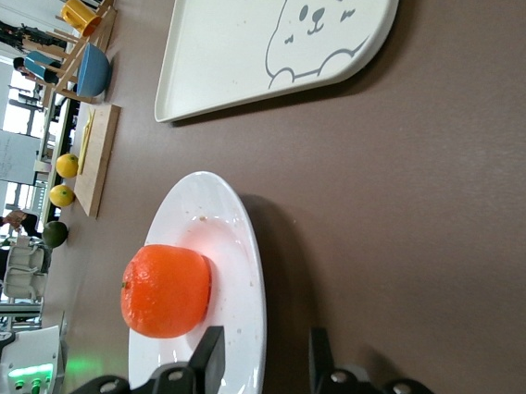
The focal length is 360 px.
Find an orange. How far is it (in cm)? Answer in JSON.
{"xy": [166, 290], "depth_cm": 26.1}
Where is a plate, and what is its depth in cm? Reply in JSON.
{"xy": [225, 227], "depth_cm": 26.4}
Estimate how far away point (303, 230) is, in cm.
21.5
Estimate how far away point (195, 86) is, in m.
0.389
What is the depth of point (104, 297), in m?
0.597
